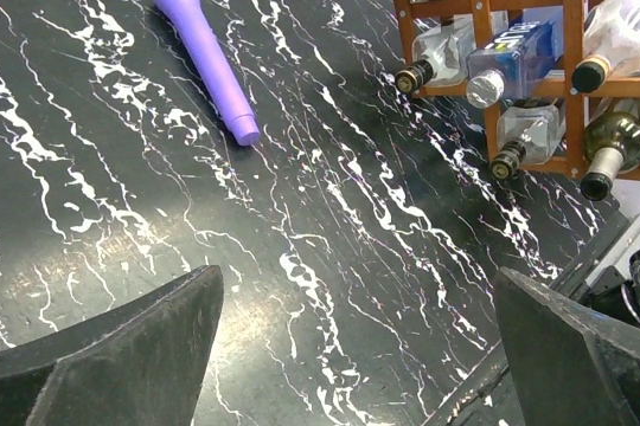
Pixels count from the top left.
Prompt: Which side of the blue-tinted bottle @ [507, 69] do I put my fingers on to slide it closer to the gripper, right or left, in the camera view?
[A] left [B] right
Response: [B] right

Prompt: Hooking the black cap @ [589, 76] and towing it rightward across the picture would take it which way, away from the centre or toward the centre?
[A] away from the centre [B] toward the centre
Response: [A] away from the centre

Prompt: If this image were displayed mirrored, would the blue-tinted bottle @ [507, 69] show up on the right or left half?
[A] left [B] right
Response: [A] left

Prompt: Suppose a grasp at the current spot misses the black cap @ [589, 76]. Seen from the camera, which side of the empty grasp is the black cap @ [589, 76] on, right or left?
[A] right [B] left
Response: [A] right

